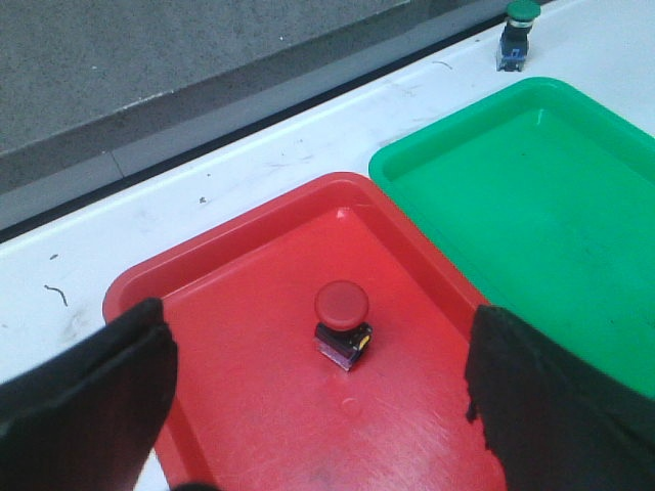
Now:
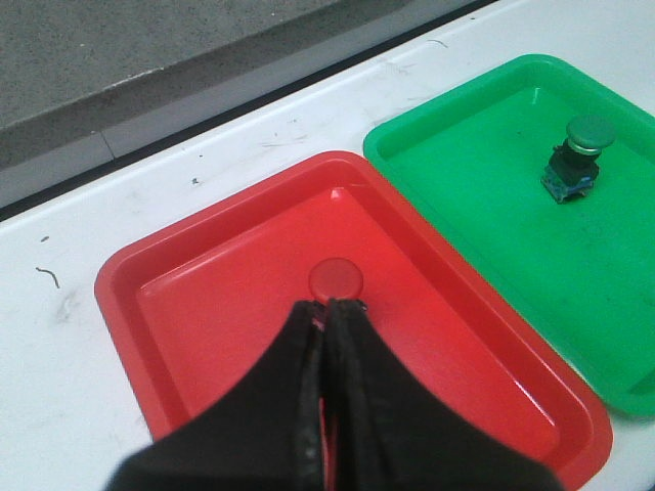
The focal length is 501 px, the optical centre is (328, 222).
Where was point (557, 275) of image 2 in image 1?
[561, 298]
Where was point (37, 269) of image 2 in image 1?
[45, 287]
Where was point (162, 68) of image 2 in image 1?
[172, 90]
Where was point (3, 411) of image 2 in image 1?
hidden
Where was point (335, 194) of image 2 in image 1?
[340, 214]
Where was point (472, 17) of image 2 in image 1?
[477, 39]
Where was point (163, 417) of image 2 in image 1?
[169, 438]
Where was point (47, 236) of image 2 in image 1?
[56, 254]
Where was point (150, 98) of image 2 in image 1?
[160, 119]
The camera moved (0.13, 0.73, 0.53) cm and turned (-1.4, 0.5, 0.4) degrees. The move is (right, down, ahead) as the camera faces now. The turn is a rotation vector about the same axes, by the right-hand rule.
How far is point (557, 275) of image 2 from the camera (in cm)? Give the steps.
In image 1: (561, 298)
Lens distortion: small
With the camera's turn undone = (561, 298) rotated by (1.4, -0.5, -0.4) degrees = (555, 284)
Parallax in y = 284 − 275 = 9 px, too small to triangulate
Depth by eye ≈ 42.0 cm
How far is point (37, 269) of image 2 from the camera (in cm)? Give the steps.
In image 1: (45, 287)
Lens distortion: small
With the camera's turn undone = (45, 287) rotated by (1.4, -0.5, -0.4) degrees = (40, 277)
Parallax in y = 277 − 269 = 8 px, too small to triangulate
Depth by eye ≈ 45.2 cm
